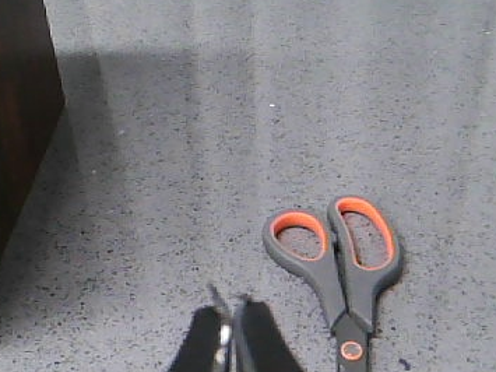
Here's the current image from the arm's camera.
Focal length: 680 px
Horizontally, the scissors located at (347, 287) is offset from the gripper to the right.
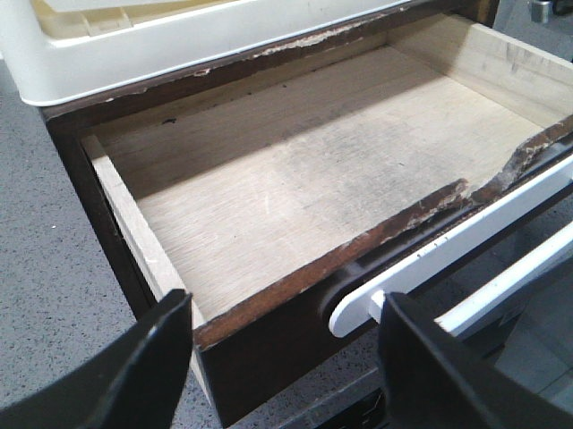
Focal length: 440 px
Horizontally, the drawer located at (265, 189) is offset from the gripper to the left.
